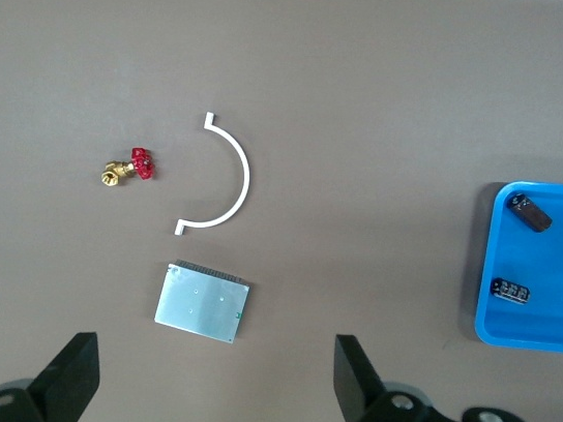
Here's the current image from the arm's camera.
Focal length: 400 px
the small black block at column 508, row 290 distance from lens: 62 centimetres
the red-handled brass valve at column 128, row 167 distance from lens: 62 centimetres
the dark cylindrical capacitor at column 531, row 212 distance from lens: 61 centimetres
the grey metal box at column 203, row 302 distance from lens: 63 centimetres
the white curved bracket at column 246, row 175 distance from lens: 63 centimetres
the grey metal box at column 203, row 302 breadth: 13 centimetres
